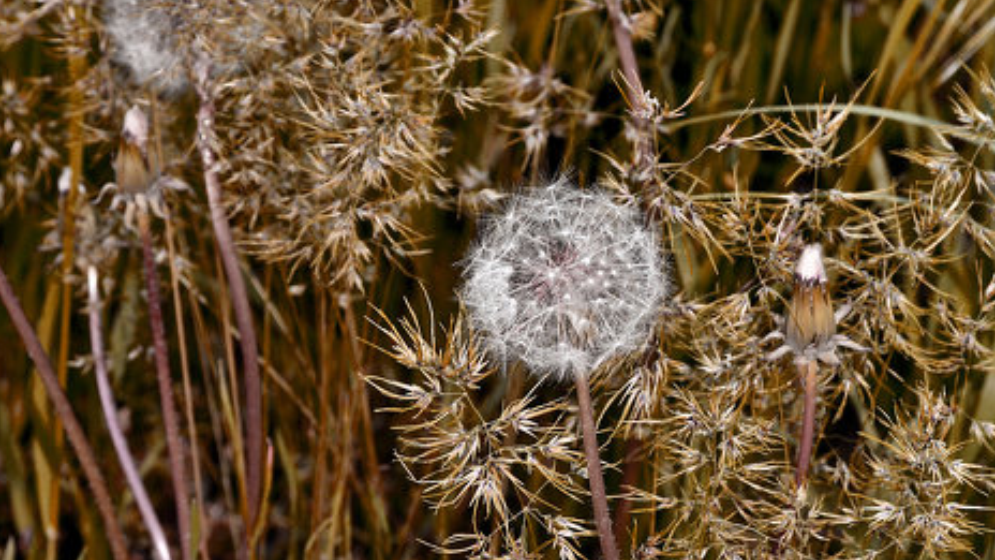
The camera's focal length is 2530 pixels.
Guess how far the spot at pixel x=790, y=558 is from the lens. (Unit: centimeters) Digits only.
58.5
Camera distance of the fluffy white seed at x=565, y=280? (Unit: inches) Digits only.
20.9
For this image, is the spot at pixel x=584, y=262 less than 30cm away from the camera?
no
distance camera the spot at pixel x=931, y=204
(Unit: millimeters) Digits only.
586
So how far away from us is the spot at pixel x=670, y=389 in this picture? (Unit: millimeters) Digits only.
579
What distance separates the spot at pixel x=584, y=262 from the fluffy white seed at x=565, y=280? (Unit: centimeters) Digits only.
0.7
